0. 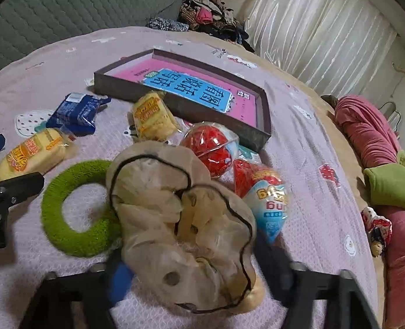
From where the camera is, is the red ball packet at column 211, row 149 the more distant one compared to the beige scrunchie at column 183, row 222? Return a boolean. true
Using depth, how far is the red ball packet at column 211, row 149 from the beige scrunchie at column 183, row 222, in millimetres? ~69 millimeters
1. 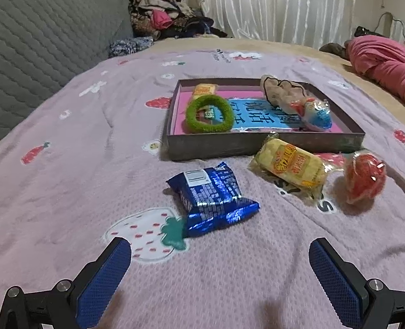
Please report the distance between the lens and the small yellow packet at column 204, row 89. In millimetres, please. ~389 millimeters
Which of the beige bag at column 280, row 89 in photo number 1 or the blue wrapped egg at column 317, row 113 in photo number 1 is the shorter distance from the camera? the blue wrapped egg
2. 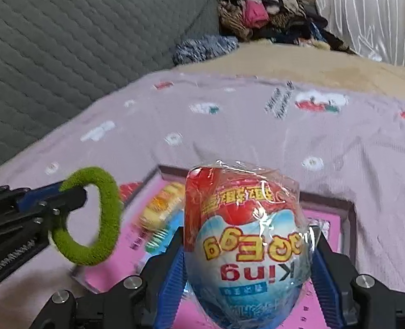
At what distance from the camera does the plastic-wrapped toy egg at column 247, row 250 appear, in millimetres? ~80 millimeters
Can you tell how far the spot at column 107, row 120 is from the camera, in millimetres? ~631 millimeters
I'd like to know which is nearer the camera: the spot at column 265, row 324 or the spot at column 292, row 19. the spot at column 265, row 324
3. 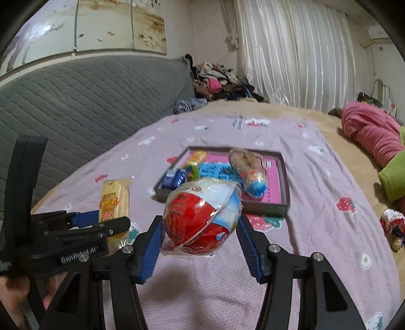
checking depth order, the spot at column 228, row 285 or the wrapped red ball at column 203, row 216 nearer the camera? the wrapped red ball at column 203, row 216
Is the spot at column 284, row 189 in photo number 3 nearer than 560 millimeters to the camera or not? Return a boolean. true
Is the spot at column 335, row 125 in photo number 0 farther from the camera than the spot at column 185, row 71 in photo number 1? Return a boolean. true
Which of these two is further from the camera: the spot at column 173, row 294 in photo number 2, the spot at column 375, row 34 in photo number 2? the spot at column 375, row 34 in photo number 2
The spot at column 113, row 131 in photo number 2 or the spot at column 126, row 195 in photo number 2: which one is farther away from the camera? the spot at column 113, row 131 in photo number 2
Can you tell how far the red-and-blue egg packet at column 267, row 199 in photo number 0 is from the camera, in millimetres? ~128 millimeters
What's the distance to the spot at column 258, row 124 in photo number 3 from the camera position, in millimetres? ~755 millimeters
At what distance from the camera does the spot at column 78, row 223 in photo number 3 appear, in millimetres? ~142 millimeters
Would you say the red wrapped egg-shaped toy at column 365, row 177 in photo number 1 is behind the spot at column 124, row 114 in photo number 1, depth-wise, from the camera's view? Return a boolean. false
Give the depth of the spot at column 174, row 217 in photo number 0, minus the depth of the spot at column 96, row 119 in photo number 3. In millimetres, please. -565 millimeters
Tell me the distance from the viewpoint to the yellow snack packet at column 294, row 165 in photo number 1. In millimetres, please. ~214 millimeters
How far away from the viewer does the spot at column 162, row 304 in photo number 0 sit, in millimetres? ~89 millimeters
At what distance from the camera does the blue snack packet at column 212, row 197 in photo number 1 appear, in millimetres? ~185 millimeters
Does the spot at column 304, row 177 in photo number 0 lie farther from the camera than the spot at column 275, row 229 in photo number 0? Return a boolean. true
